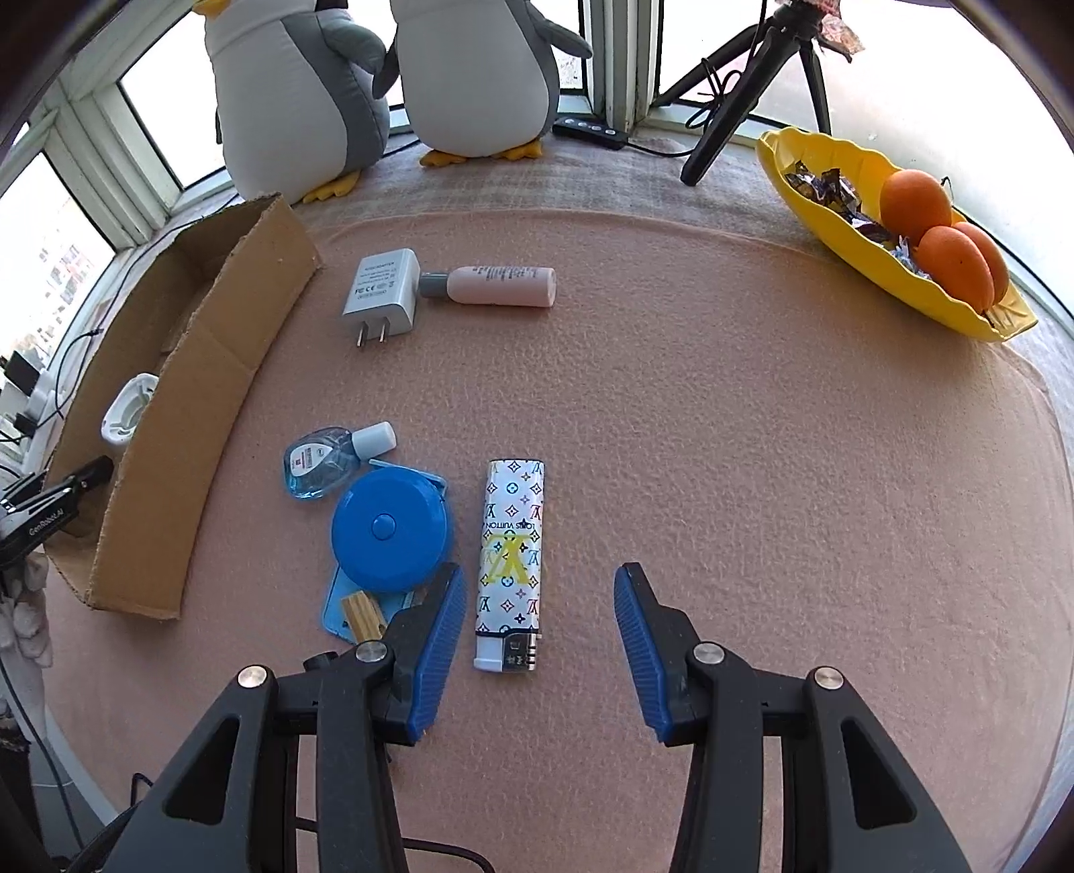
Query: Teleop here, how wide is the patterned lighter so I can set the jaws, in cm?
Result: 2.3 centimetres.
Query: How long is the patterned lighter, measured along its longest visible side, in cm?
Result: 8.0 centimetres.
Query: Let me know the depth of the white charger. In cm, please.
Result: 18.9 centimetres.
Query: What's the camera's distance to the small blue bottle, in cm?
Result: 16.3 centimetres.
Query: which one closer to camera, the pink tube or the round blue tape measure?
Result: The round blue tape measure.
